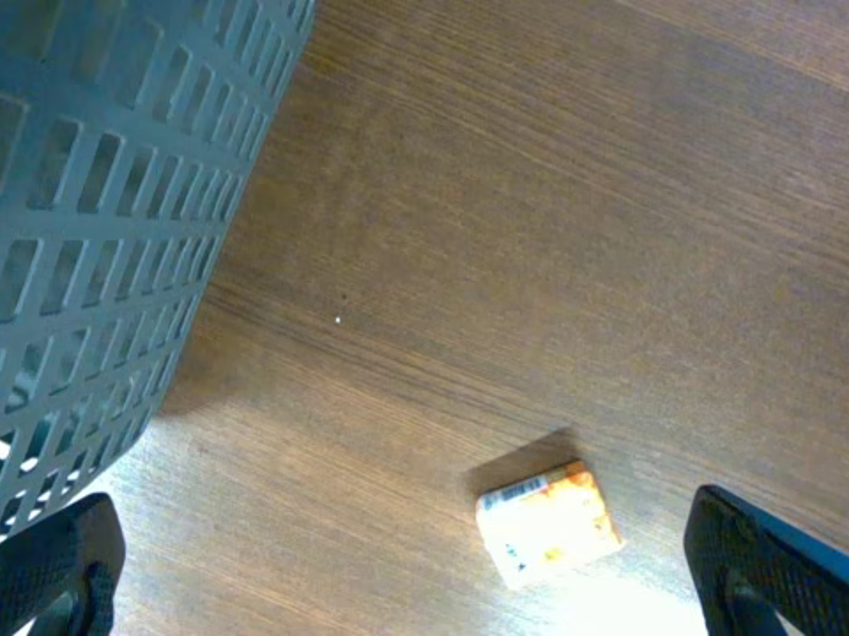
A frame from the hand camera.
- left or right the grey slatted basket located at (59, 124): Left
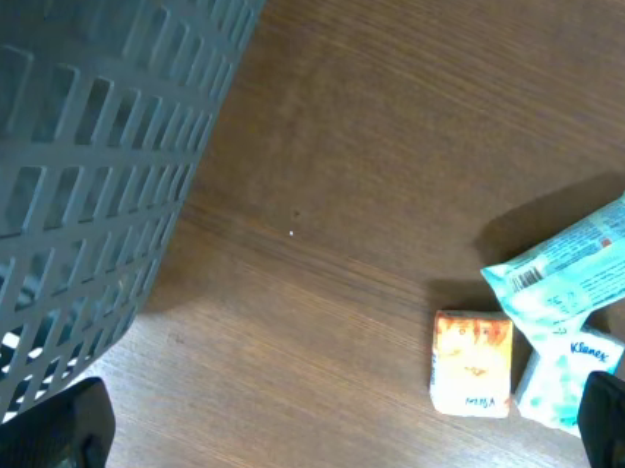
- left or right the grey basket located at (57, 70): Left
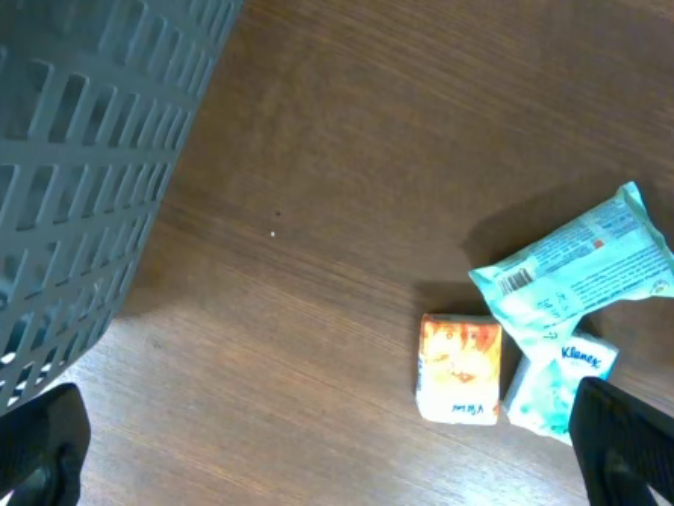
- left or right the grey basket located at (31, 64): Left
